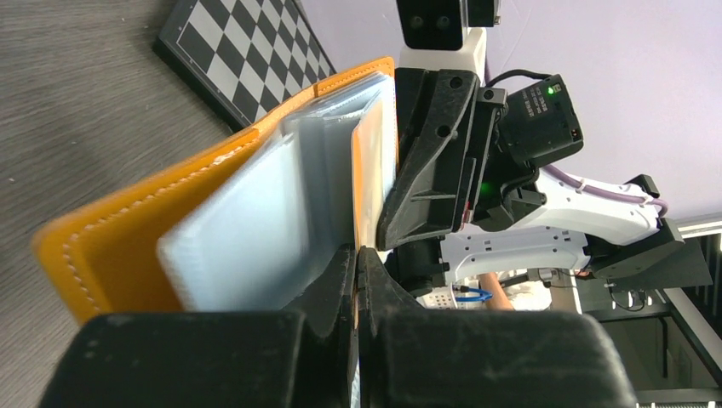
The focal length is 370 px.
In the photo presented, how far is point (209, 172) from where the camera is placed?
9.3 cm

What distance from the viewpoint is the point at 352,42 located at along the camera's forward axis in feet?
2.293

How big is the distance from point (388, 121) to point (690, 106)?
31.09 inches

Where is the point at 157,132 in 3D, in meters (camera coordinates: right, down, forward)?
(-0.167, -0.060, 0.299)

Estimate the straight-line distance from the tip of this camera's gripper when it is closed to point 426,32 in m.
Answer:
0.162

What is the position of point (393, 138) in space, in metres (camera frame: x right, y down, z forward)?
(0.016, -0.032, 0.180)

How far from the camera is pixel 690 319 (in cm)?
382.9

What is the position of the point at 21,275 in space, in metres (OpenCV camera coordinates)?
(-0.182, 0.038, 0.195)

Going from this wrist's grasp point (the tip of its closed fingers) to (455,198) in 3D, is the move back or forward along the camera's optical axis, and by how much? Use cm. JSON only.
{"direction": "forward", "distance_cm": 7.1}

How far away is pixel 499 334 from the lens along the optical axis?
0.032m

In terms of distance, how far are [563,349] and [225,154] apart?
0.089 metres

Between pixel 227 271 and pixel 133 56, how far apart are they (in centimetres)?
28.9

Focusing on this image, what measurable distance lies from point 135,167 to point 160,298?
227 mm

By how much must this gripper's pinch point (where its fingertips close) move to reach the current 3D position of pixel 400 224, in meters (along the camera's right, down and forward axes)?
(0.024, -0.008, 0.047)

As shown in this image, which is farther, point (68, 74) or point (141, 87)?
point (141, 87)

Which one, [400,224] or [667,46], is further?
[667,46]

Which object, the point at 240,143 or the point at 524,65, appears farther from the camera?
the point at 524,65

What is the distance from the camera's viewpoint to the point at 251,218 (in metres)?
0.095

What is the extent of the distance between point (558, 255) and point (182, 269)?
522mm

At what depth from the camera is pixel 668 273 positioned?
894 mm

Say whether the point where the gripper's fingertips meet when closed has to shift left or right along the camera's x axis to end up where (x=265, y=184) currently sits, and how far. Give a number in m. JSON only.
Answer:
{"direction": "left", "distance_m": 0.023}

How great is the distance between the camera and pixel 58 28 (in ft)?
0.795

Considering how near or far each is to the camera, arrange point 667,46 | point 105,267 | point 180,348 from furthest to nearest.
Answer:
point 667,46 > point 105,267 > point 180,348

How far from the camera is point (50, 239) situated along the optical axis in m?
0.070

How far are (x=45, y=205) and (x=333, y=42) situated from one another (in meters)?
0.597

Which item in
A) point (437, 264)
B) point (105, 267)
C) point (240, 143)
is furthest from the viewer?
point (437, 264)

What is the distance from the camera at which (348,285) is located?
9.9 cm
